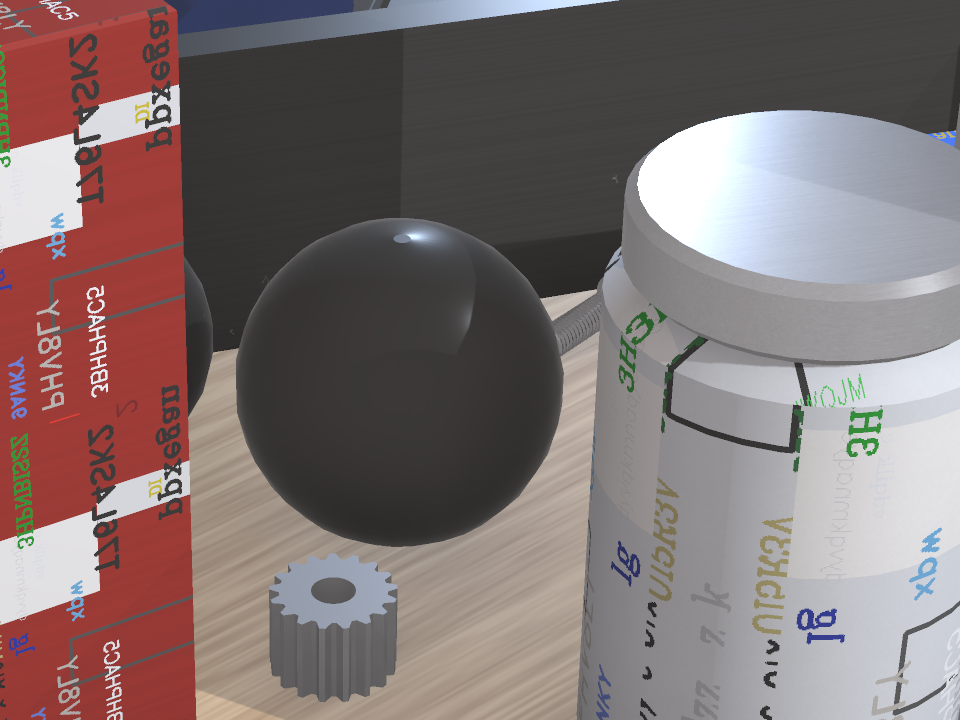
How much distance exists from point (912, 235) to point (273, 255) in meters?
0.22

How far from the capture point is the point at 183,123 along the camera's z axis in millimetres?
626

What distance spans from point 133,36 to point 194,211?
206 mm

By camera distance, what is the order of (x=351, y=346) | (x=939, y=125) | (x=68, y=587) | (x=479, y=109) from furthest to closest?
(x=939, y=125) → (x=479, y=109) → (x=351, y=346) → (x=68, y=587)

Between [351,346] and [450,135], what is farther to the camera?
[450,135]

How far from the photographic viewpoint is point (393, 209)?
657 mm

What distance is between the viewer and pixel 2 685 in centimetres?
47.7

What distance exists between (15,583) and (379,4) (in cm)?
36.2

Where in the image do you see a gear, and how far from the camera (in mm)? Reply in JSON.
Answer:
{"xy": [333, 627], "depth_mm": 544}

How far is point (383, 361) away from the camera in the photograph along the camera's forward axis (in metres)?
0.55

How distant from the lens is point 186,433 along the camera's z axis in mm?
475

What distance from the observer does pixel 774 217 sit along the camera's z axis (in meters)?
0.47

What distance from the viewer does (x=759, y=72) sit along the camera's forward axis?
2.211ft

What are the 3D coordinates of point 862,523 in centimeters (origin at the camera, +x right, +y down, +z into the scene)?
(6.3, 2.7, 47.4)

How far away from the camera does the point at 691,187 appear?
48.1 centimetres

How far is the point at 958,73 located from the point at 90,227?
0.31 metres

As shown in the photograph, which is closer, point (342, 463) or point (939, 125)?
point (342, 463)

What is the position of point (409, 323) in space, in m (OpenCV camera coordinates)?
(-0.014, -0.007, 0.556)
